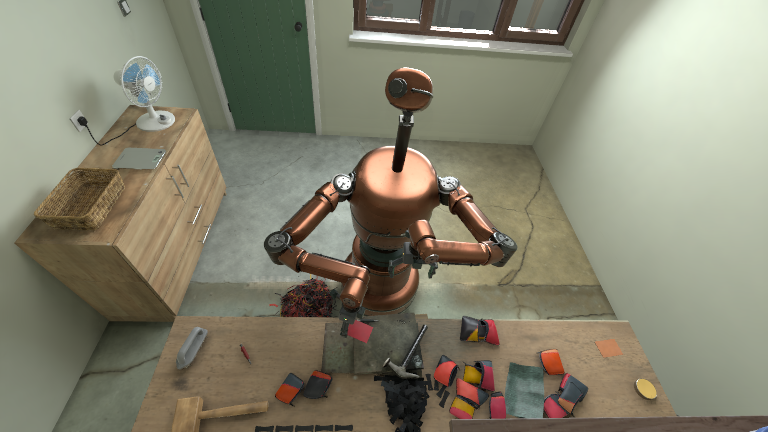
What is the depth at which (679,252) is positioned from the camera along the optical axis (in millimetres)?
1941

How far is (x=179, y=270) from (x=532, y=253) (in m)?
2.476

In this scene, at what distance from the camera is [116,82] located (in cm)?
190.1

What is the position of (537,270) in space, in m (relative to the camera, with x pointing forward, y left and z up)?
(2.594, -1.156, -0.410)

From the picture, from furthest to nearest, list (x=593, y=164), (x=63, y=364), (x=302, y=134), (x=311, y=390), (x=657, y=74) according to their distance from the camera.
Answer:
(x=302, y=134), (x=593, y=164), (x=657, y=74), (x=63, y=364), (x=311, y=390)

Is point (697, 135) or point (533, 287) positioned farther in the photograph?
point (533, 287)

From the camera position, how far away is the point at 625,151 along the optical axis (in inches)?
92.90

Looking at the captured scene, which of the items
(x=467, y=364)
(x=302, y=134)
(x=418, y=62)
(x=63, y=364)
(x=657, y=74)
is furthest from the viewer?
(x=302, y=134)

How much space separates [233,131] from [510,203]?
2721mm

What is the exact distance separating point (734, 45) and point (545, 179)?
1.686m

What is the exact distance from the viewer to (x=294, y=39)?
109.31 inches

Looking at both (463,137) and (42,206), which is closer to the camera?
(42,206)

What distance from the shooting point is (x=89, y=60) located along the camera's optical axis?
6.162 feet

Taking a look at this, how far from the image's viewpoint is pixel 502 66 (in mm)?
2988

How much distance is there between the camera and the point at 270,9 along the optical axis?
2608 millimetres

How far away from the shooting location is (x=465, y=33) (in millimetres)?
2854

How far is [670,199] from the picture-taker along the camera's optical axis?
2008 mm

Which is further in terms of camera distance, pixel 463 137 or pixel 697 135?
pixel 463 137

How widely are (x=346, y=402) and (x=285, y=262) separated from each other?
578 mm

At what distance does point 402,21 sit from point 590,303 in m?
2.568

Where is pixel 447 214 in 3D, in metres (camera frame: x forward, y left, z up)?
(2.895, -0.534, 0.013)

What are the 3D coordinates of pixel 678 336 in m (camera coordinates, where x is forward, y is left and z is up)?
(1.931, -1.651, -0.676)

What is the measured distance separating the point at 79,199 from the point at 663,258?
3.172 m
